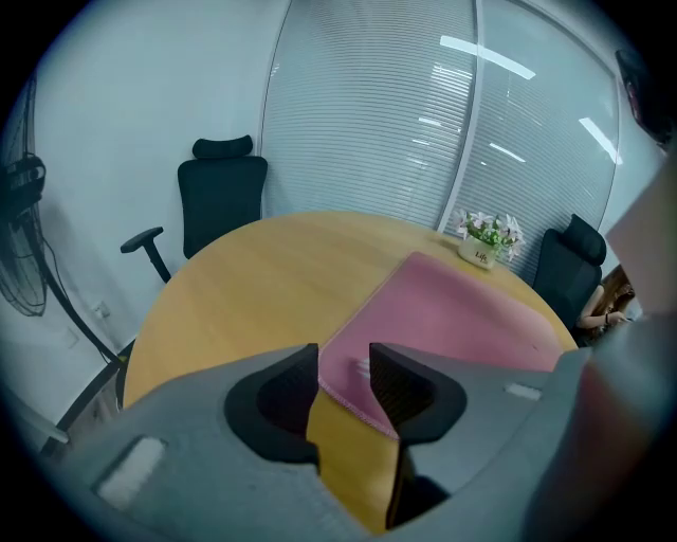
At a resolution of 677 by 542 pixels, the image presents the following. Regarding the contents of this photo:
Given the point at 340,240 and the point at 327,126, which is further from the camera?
the point at 327,126

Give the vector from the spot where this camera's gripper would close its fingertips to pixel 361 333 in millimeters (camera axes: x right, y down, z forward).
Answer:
(18, 28, 78)

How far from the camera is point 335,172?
0.762 metres

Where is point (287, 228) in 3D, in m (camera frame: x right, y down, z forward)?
(-0.149, -0.113, 0.427)

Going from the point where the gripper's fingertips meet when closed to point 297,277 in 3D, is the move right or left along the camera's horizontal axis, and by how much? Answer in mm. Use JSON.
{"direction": "left", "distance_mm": 79}

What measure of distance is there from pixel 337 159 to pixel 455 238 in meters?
0.703

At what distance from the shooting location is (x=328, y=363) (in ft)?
0.495

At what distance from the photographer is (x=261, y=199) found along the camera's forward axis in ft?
3.257

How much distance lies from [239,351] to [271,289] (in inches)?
4.05

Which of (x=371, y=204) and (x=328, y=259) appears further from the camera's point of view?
(x=371, y=204)

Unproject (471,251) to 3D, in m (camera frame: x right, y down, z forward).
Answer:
(0.422, -0.055, 0.430)

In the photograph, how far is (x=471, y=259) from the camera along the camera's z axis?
1.422ft

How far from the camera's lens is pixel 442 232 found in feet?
2.327

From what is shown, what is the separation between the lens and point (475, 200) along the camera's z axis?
1.936 ft

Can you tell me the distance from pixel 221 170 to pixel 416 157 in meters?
1.029

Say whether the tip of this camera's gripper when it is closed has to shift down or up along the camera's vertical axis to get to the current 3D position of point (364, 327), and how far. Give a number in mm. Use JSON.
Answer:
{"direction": "down", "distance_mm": 23}

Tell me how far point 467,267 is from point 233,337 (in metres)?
0.571

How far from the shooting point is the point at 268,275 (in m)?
0.252

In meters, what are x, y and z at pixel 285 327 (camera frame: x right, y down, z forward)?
(-0.066, 0.071, 0.179)

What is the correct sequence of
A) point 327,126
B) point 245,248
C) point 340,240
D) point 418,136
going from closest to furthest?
point 245,248 → point 340,240 → point 418,136 → point 327,126

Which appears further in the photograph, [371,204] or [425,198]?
[371,204]

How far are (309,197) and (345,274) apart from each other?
0.756 meters

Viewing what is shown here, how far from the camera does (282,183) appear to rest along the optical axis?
88.7 centimetres

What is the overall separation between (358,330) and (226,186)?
1.023 meters

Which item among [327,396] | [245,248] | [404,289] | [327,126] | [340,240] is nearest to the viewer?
[327,396]

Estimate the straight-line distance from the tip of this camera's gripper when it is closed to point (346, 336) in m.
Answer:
0.078

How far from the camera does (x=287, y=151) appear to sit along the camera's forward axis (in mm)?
776
